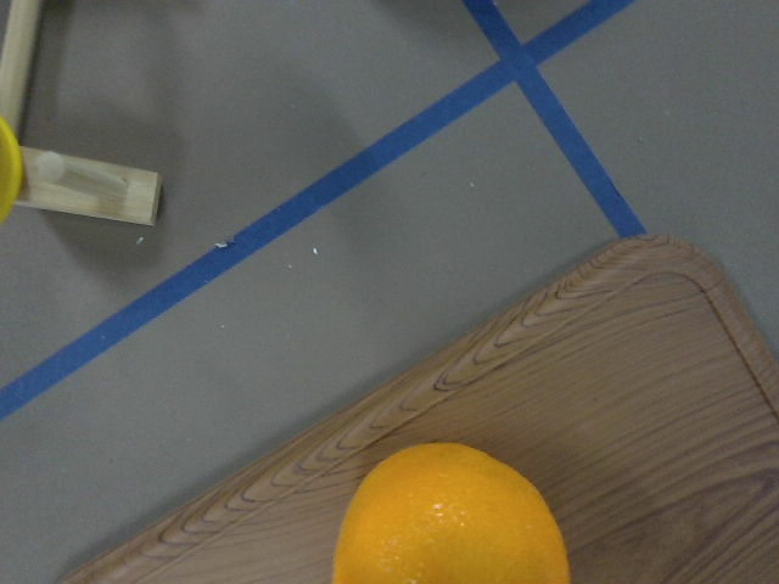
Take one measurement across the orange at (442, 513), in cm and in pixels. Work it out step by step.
Physical size ≈ 6.3 cm
Opposite edges: (346, 513), (550, 513)
Size in the image = 550 − 346 = 204 px
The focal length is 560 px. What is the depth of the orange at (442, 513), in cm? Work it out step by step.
Depth = focal length × physical size ÷ size in the image = 560 × 6.3 ÷ 204 = 17.3 cm
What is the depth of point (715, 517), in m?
0.210
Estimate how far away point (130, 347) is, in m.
0.218
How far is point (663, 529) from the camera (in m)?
0.209
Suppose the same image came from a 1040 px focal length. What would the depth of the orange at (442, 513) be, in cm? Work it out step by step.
Depth = focal length × physical size ÷ size in the image = 1040 × 6.3 ÷ 204 = 32.1 cm
